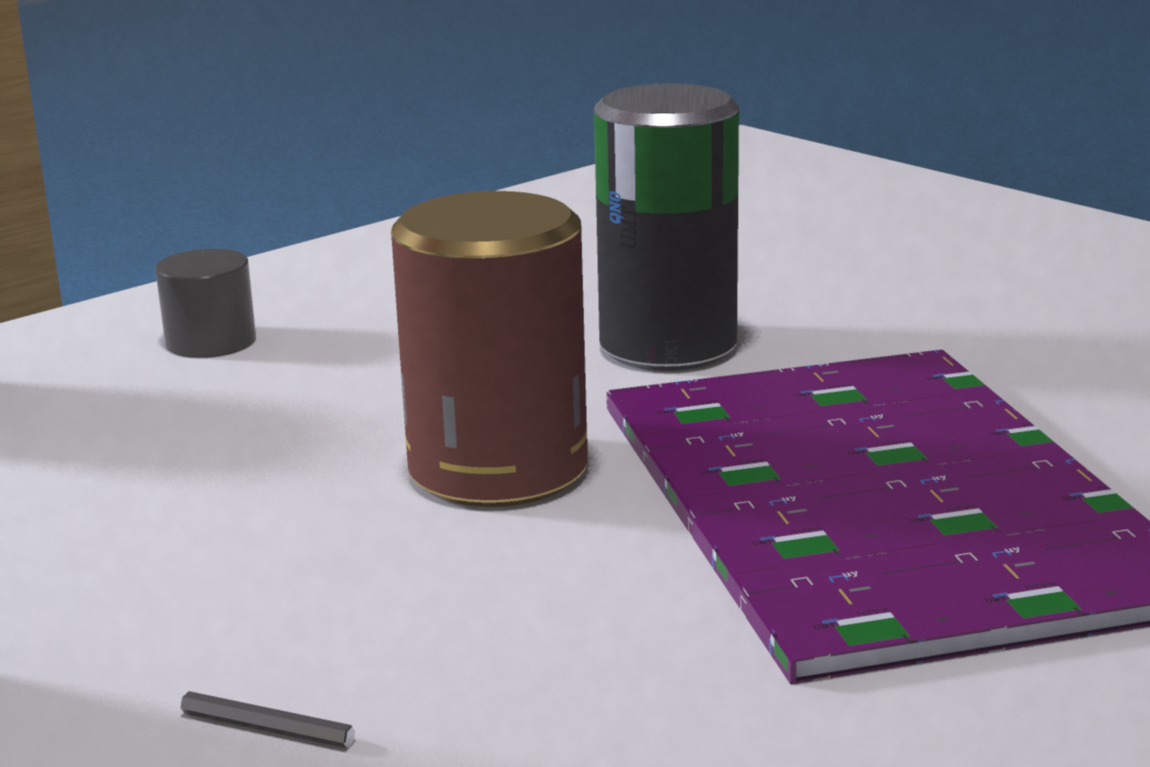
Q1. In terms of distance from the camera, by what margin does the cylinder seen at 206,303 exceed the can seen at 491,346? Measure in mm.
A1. 176

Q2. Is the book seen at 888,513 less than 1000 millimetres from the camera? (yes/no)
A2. Yes

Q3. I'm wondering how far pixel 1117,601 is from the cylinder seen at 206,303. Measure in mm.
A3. 449

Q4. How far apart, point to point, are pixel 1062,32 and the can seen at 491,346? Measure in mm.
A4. 4018

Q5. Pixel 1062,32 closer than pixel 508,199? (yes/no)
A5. No

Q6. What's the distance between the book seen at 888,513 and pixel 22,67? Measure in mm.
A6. 1132

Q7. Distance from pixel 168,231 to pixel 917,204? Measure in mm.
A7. 2235

